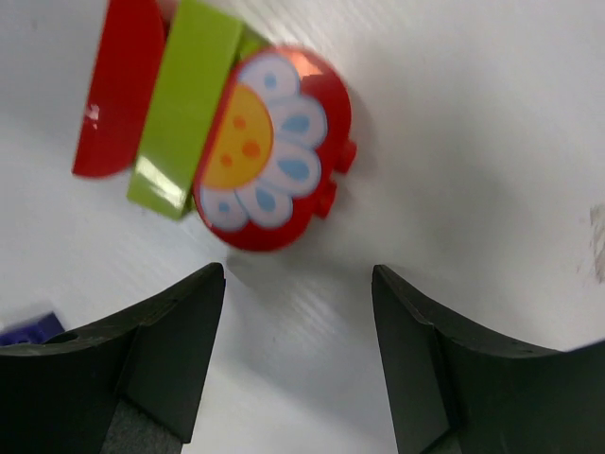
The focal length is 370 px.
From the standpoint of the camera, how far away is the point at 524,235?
139 mm

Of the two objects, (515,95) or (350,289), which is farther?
(350,289)

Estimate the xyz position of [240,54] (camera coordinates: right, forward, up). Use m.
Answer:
(-0.020, 0.103, 0.048)

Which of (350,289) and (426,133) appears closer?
(426,133)

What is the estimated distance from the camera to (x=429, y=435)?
76 mm

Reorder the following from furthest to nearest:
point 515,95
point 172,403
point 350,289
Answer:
point 350,289, point 515,95, point 172,403

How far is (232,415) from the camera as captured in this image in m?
0.18

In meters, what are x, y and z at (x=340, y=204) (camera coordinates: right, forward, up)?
(0.011, 0.143, 0.007)

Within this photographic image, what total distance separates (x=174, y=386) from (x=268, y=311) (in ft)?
0.22

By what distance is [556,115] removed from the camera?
0.12 m

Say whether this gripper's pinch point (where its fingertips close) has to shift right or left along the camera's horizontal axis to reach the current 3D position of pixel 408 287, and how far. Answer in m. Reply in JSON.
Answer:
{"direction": "right", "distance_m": 0.036}

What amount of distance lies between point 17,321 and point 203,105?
156 mm

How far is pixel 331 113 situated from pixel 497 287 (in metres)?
0.10

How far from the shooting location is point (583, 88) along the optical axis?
122mm

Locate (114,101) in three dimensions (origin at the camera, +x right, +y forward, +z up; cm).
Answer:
(-5.8, 10.9, 3.6)

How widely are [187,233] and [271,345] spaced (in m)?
0.06

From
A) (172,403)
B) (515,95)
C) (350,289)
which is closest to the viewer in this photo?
(172,403)

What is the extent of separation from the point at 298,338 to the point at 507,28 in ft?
0.46

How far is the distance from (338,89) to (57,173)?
0.12 meters

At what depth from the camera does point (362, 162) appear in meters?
0.14

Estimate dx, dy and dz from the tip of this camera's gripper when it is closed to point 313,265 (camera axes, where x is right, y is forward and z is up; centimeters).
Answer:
(0.7, 0.3, 0.2)

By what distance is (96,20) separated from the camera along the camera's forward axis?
0.431 feet

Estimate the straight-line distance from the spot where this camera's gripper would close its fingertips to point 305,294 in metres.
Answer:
0.01

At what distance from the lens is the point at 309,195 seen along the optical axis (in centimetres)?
11.2

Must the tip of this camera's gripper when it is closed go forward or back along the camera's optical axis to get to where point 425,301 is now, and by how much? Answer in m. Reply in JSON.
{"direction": "back", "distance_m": 0.047}

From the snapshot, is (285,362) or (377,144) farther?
(285,362)

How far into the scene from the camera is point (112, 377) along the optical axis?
0.07 metres
